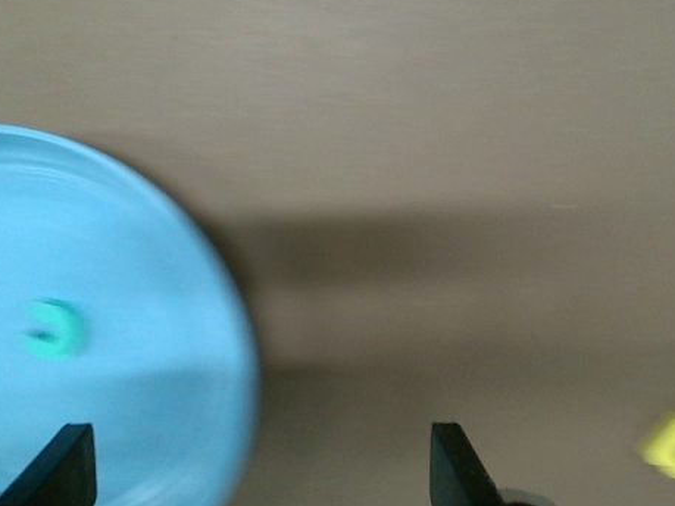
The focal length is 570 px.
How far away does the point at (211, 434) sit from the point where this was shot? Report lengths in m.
About 0.235 meters from the camera.

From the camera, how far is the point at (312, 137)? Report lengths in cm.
Close to 22.7 centimeters.

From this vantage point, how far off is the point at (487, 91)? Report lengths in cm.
22.5 centimeters or so.

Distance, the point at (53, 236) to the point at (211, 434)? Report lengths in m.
I'd say 0.105 meters.

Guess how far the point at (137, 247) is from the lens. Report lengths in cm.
I'd say 22.9 centimeters.

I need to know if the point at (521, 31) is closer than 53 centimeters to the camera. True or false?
True

